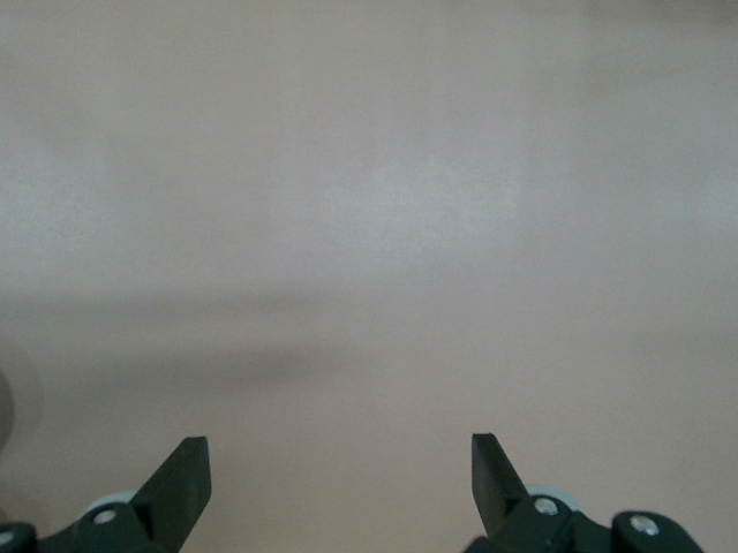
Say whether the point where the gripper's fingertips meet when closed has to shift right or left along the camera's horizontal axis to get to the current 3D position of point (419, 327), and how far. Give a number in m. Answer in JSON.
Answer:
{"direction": "right", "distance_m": 0.075}

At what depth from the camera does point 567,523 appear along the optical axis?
0.323ft

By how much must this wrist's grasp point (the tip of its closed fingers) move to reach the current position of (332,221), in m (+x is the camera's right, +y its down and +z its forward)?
(-0.041, -0.135, 0.428)

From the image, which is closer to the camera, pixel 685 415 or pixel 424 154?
pixel 424 154

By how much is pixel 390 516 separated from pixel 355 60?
62.5 cm

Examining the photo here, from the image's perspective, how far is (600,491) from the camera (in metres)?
0.64

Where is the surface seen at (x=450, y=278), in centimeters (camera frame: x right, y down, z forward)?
(10.7, 0.0, 60.7)

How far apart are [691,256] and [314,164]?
541 millimetres

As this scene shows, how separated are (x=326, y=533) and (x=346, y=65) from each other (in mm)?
641

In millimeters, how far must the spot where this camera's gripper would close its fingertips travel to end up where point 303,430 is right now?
478

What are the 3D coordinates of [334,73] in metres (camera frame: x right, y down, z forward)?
(-0.048, -0.267, 0.577)

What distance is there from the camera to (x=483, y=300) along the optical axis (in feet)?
2.01

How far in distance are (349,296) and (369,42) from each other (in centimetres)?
33.4

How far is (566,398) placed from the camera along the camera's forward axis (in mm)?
629

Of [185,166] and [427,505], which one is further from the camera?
[427,505]

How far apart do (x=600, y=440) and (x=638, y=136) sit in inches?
16.99

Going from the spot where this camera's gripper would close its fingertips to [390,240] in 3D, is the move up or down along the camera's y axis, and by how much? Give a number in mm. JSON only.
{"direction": "up", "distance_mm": 111}

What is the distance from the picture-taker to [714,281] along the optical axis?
629mm

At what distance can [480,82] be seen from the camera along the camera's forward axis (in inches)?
23.18

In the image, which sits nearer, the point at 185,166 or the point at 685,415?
the point at 185,166

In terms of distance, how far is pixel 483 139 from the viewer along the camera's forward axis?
23.43 inches

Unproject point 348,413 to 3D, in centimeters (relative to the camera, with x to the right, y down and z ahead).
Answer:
(-3.1, 18.5, 61.2)

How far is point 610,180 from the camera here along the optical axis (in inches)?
23.99

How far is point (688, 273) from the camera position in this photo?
2.054ft

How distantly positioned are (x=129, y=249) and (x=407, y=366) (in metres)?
0.40
